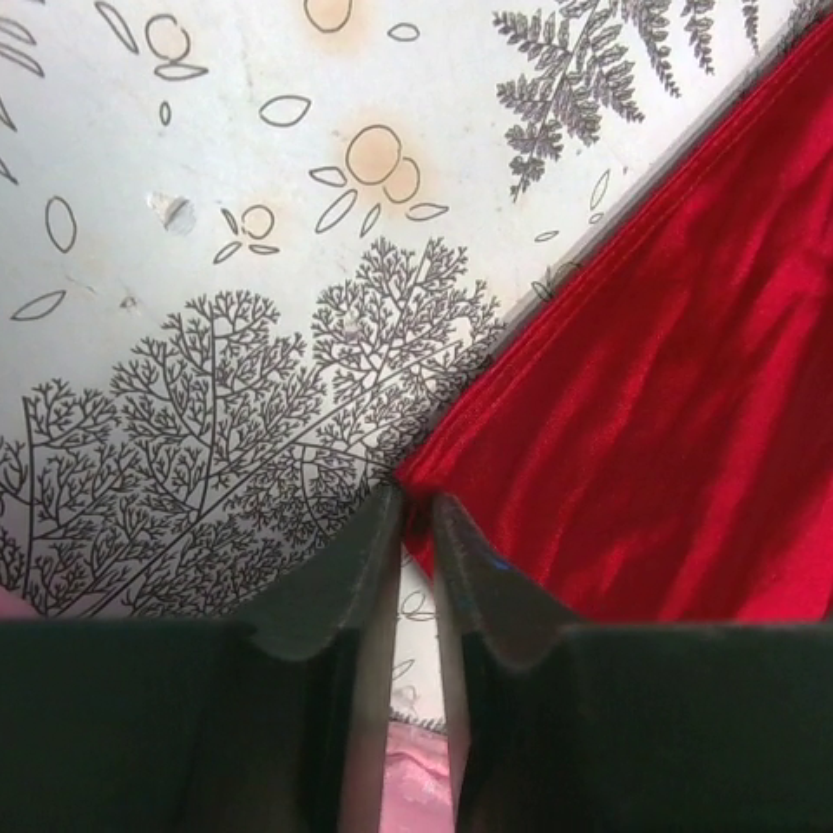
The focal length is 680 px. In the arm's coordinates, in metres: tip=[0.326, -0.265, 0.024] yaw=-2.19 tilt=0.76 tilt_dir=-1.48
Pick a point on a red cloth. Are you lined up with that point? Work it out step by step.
Red cloth: pixel (701, 438)
Going straight down, the gripper lands at: (409, 501)
Gap right in the image ≈ 0.107 m
Gap up in the image ≈ -0.012 m (measured in the arm's xy plane; from this camera angle, the point appears above the landing spot)
Image right, in the arm's axes = (cos(yaw), sin(yaw)) = (cos(-2.19), sin(-2.19)) = (-0.580, -0.814)
Image up, in the arm's axes = (-sin(yaw), cos(yaw)) = (0.814, -0.580)
Move = gap right * image right + gap up * image up = 0.107 * (-0.580, -0.814) + (-0.012) * (0.814, -0.580) = (-0.072, -0.080) m
Target = tip + move = (0.326, -0.265) + (-0.072, -0.080) = (0.254, -0.345) m
Distance to move = sqrt((-0.072)^2 + (-0.080)^2) = 0.108 m
Lined up (within 0.02 m)? 0.108 >= 0.02, so no
